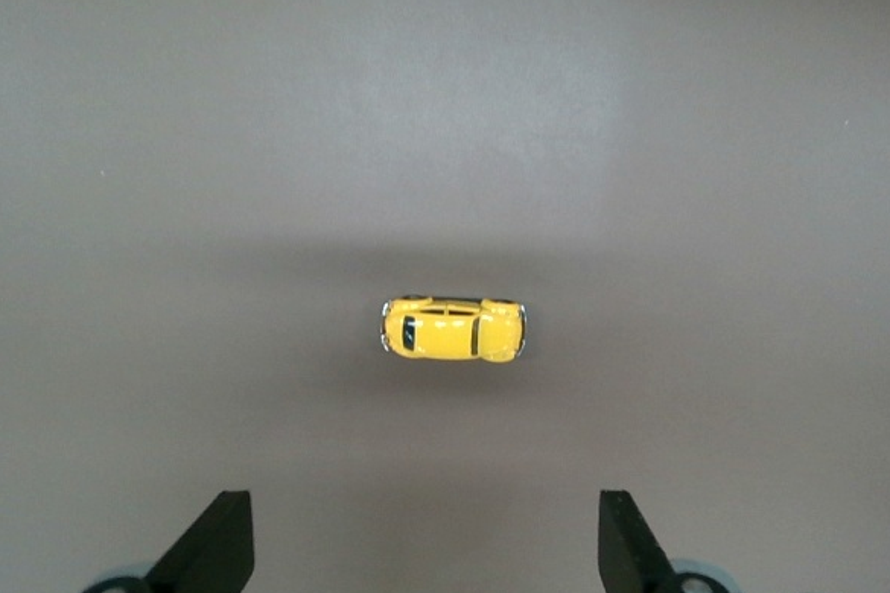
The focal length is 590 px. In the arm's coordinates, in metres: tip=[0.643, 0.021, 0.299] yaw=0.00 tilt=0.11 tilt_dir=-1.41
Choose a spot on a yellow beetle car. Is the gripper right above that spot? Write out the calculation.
Yellow beetle car: at (437, 327)
Spot straight below the gripper: (444, 283)
Offset right in the picture: about -0.005 m
Offset up in the picture: about -0.026 m
Picture right, in the arm's axes = (cos(yaw), sin(yaw)) = (cos(0.00), sin(0.00)) = (1.000, 0.000)
Picture up, in the arm's axes = (-sin(yaw), cos(yaw)) = (0.000, 1.000)
Move = offset right * picture right + offset up * picture up = -0.005 * (1.000, 0.000) + (-0.026) * (0.000, 1.000) = (-0.005, -0.026) m
Goal = tip + move = (0.643, 0.021) + (-0.005, -0.026) = (0.638, -0.005) m
Length of the move = sqrt((-0.005)^2 + (-0.026)^2) = 0.026 m
Lined up (within 0.02 m)? 0.026 >= 0.02, so no
